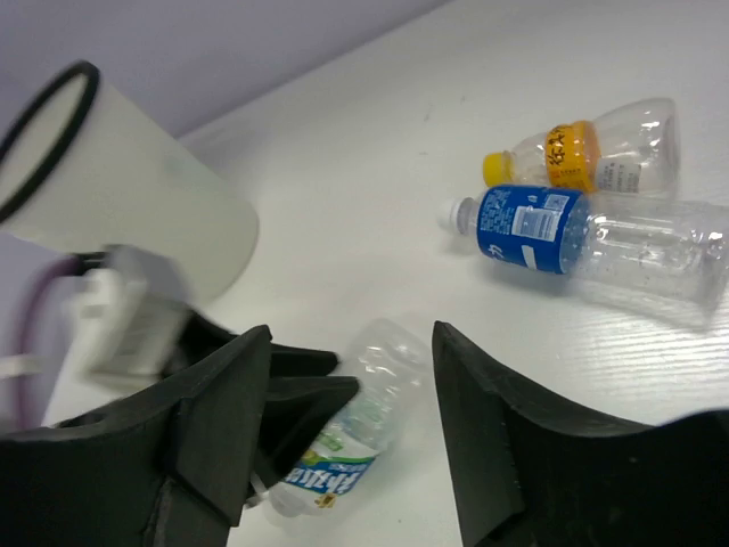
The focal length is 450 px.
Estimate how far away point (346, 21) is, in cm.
61.5
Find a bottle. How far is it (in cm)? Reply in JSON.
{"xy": [623, 150], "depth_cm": 32.2}
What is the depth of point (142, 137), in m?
0.46
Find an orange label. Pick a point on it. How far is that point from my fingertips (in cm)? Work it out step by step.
Where the fingertips would meet: at (350, 335), depth: about 14.9 cm
Orange label: at (571, 145), depth: about 33.5 cm
Ahead = object depth - fingertip depth = 33.5 - 14.9 = 18.6 cm
Right of the fingertips: about 15.9 cm
Down from the fingertips: about -11.8 cm
Distance = sqrt(ahead^2 + right^2 + down^2) = sqrt(18.6^2 + 15.9^2 + (-11.8)^2) = 27.2 cm
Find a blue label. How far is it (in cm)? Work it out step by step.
Location: (522, 219)
Edge pixels: (478, 215), (562, 231)
Span in pixels = sqrt((562 - 478)^2 + (231 - 215)^2) = 86 px
Real span: about 6.3 cm
Depth = focal length * real span / span in pixels = 450 * 6.3 / 86 = 33.0 cm
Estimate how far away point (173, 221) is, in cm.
48.1
